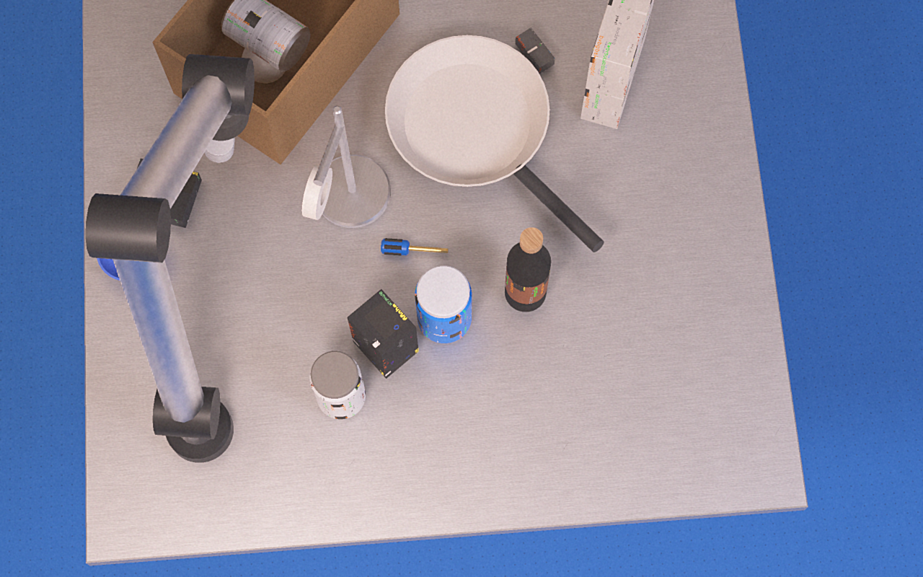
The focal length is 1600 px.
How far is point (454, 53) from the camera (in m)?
2.384
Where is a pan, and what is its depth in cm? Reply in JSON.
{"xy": [474, 118], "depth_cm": 237.0}
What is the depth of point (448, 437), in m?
2.229
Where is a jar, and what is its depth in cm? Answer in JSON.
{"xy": [337, 384], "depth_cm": 212.1}
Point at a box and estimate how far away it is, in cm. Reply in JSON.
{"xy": [615, 60], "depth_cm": 217.1}
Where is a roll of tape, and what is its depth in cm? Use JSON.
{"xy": [316, 195], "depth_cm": 209.2}
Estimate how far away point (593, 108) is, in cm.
232.6
